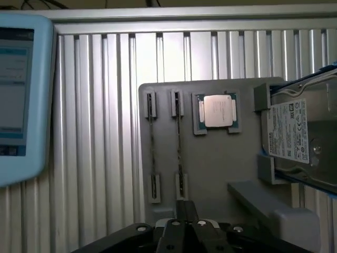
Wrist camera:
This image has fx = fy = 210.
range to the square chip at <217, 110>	0.276m
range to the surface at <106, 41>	0.301m
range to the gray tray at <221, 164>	0.289m
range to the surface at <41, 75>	0.262m
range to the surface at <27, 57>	0.265m
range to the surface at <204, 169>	0.289m
